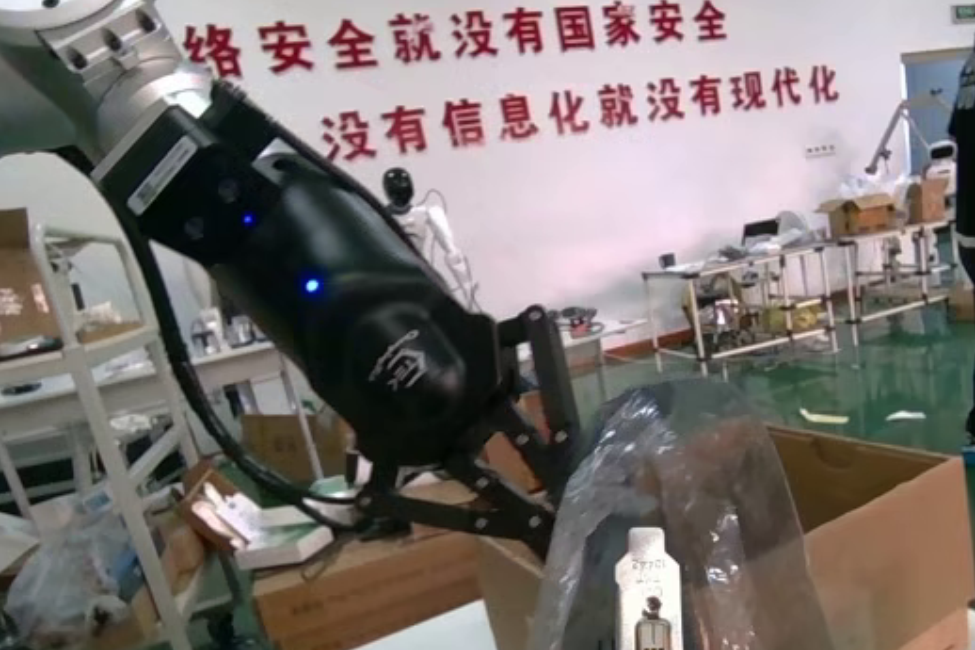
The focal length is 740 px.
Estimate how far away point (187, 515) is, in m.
1.95
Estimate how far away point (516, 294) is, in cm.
546.1
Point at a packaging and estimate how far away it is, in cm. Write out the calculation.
Location: (23, 311)
Endpoints: (10, 209), (26, 338)
Size in pixels = √((26 - 10)² + (338 - 209)²) = 130 px
Physical size ≈ 27.8 cm
Distance from the camera = focal length · physical size / size in pixels = 740 · 27.8 / 130 = 158.2 cm
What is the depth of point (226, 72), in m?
4.53
